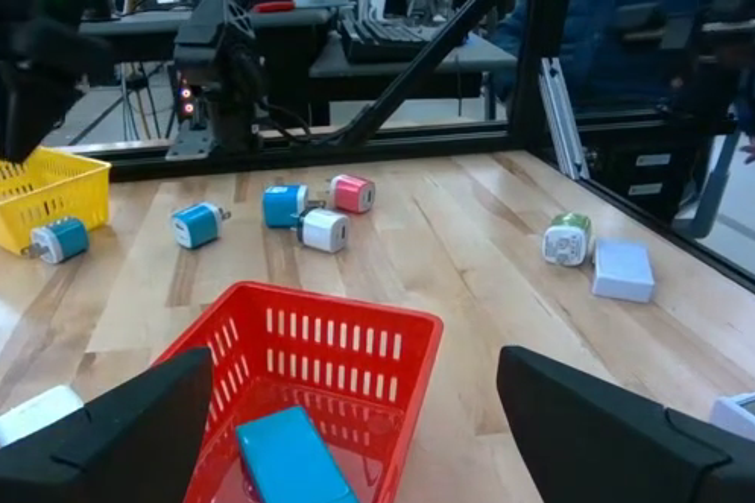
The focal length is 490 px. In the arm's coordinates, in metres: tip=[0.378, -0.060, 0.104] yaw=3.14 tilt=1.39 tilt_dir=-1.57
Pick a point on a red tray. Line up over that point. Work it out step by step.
Red tray: at (330, 354)
Where the gripper would land: below the picture
Gap right in the picture ≈ -0.004 m
Gap up in the picture ≈ 0.119 m
Picture right, in the arm's axes = (cos(yaw), sin(yaw)) = (cos(3.14), sin(3.14)) = (-1.000, 0.002)
Picture up, in the arm's axes = (-sin(yaw), cos(yaw)) = (-0.002, -1.000)
Move = gap right × picture right + gap up × picture up = -0.004 × (-1.000, 0.002) + 0.119 × (-0.002, -1.000) = (0.004, -0.119) m
New position = tip + move = (0.378, -0.060) + (0.004, -0.119) = (0.382, -0.179) m
Length of the move = √(0.004² + (-0.119)²) = 0.119 m
Already lined up (within 0.02 m)? 0.119 ≥ 0.02, so no
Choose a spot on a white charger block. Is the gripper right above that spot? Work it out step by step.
White charger block: at (623, 281)
Where the gripper would land: below the picture
Gap right in the picture ≈ 0.196 m
Gap up in the picture ≈ 0.197 m
Picture right, in the arm's axes = (cos(yaw), sin(yaw)) = (cos(3.14), sin(3.14)) = (-1.000, 0.002)
Picture up, in the arm's axes = (-sin(yaw), cos(yaw)) = (-0.002, -1.000)
Move = gap right × picture right + gap up × picture up = 0.196 × (-1.000, 0.002) + 0.197 × (-0.002, -1.000) = (-0.196, -0.197) m
New position = tip + move = (0.378, -0.060) + (-0.196, -0.197) = (0.182, -0.257) m
Length of the move = √((-0.196)² + (-0.197)²) = 0.278 m
Lined up (within 0.02 m)? 0.278 ≥ 0.02, so no
